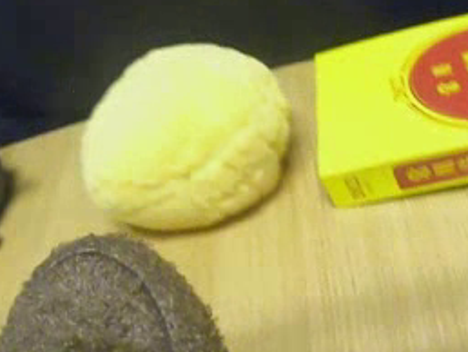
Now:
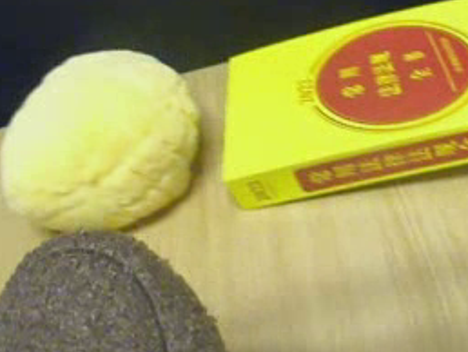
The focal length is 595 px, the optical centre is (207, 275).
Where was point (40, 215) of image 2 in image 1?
[127, 208]
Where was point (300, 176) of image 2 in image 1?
[397, 173]
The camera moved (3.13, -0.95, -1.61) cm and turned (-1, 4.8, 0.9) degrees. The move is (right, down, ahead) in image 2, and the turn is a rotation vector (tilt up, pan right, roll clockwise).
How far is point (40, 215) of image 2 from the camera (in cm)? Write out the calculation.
In image 1: (127, 208)
Lens distortion: too large to triangulate
Depth by eye ≈ 43.7 cm
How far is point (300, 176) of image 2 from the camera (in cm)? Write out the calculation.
In image 1: (397, 173)
Lens distortion: too large to triangulate
Depth by eye ≈ 41.1 cm
